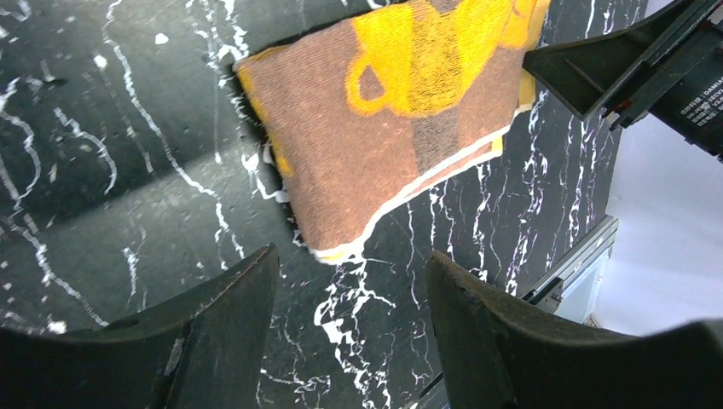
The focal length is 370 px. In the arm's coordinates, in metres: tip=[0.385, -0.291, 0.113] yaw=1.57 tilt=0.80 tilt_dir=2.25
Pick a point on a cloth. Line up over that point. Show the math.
Cloth: pixel (390, 97)
Where the gripper would land: (253, 191)
Offset right in the picture ~ 0.085 m
Offset up in the picture ~ 0.049 m
Picture right, in the arm's axes = (cos(yaw), sin(yaw)) = (cos(1.57), sin(1.57)) = (0.001, 1.000)
Picture up, in the arm's axes = (-sin(yaw), cos(yaw)) = (-1.000, 0.001)
Move = offset right * picture right + offset up * picture up = 0.085 * (0.001, 1.000) + 0.049 * (-1.000, 0.001) = (-0.049, 0.085) m
Goal = tip + move = (0.385, -0.291) + (-0.049, 0.085) = (0.336, -0.206) m
Distance to move = sqrt((-0.049)**2 + 0.085**2) = 0.098 m
Lined up to begin with (within 0.02 m)? 0.098 >= 0.02, so no
